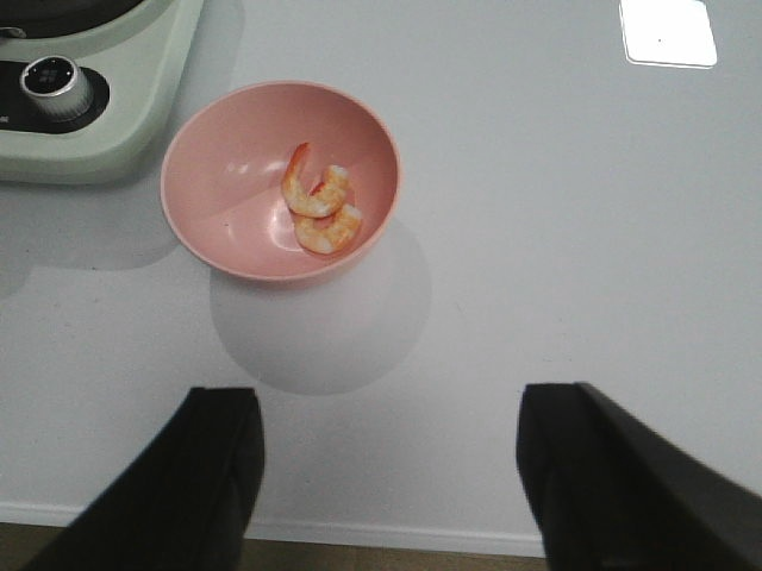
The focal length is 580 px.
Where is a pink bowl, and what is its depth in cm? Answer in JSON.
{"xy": [226, 211], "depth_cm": 36.7}
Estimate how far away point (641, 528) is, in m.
0.077
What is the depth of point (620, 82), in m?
0.441
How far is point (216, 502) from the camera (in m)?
0.080
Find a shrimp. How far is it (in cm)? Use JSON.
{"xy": [324, 240], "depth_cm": 36.1}
